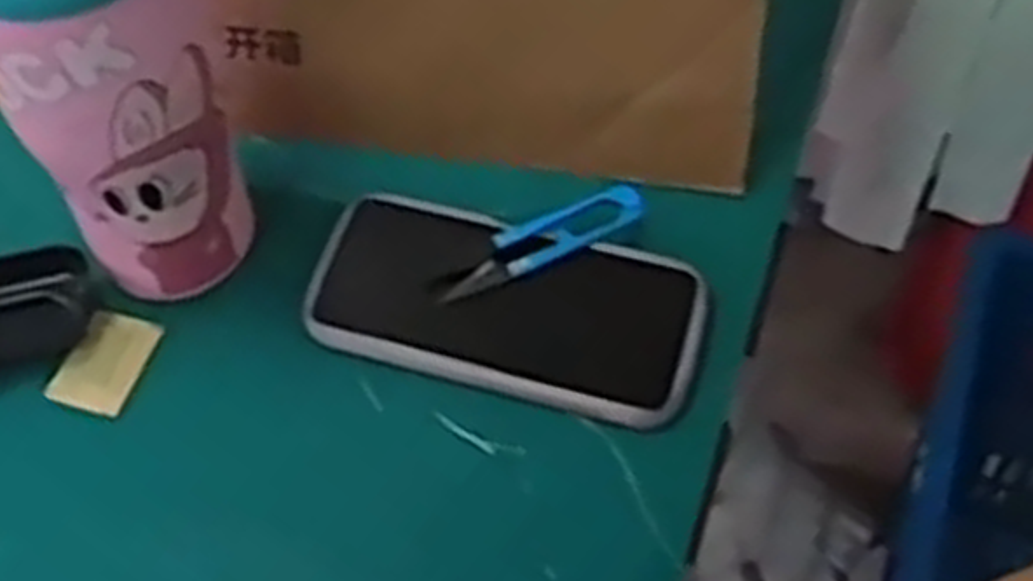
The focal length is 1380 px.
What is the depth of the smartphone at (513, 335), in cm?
61.2
